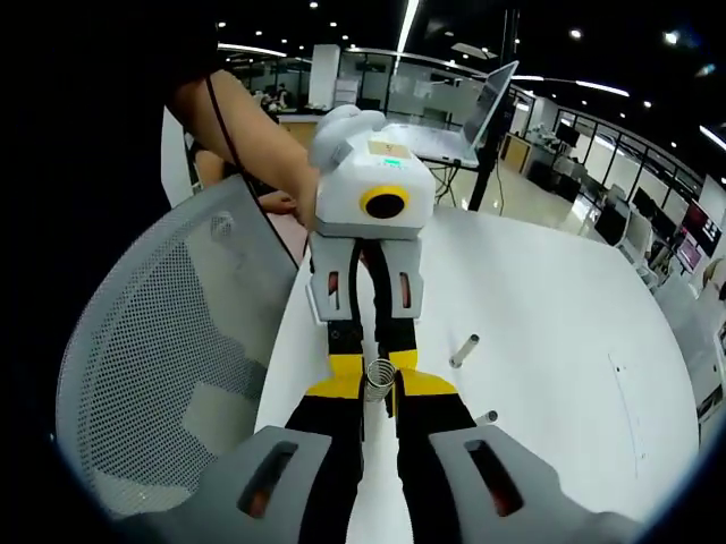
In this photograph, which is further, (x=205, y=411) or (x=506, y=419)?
(x=506, y=419)

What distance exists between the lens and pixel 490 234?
1.715ft

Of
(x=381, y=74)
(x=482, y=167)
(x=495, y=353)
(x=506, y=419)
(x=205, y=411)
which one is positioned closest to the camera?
(x=205, y=411)

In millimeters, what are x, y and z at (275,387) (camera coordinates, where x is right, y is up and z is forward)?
(-106, -131, 224)

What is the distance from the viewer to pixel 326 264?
0.16 m

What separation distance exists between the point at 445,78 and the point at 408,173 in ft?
18.91

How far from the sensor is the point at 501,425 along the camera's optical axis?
0.666ft

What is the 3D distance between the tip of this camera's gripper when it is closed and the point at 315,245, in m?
0.09

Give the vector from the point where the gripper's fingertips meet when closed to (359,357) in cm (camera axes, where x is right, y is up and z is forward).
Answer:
(-1.2, 0.4, 2.0)

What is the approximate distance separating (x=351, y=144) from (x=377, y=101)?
577.3 centimetres

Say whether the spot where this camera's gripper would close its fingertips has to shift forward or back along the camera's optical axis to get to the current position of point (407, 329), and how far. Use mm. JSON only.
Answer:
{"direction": "forward", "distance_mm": 34}

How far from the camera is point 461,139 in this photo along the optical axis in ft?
1.84

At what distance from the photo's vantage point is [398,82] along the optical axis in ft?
13.72

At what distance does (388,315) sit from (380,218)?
2.56 inches

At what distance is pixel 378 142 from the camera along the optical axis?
0.401ft

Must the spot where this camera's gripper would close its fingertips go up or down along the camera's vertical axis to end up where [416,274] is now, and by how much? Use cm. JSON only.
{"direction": "up", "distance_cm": 5.6}

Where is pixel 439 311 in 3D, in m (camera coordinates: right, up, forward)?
(0.097, -0.063, 0.333)

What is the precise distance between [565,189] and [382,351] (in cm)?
547.0

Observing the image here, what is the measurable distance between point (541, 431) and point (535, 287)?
28.7 cm

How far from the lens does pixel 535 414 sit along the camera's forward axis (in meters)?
0.21

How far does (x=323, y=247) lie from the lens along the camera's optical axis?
15.9 cm

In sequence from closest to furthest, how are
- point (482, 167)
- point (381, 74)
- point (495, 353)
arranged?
point (495, 353) → point (482, 167) → point (381, 74)

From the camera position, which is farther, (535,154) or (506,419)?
(535,154)

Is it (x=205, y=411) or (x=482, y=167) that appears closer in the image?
(x=205, y=411)

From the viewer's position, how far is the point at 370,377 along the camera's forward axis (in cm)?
11.7

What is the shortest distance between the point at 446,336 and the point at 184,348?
307 millimetres

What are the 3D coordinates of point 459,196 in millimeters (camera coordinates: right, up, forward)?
(986, 796, 2501)
